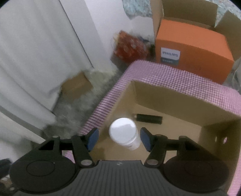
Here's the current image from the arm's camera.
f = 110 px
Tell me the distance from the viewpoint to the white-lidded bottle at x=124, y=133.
Roughly 7.8 inches from the viewpoint.
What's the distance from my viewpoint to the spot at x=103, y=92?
Around 41.1 inches.
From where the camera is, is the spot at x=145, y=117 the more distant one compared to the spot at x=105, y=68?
No.
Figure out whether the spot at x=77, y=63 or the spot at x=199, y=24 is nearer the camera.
It's the spot at x=199, y=24.
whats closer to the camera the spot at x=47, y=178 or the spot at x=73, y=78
That would be the spot at x=47, y=178.
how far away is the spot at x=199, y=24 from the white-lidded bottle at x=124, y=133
approx 34.5 inches
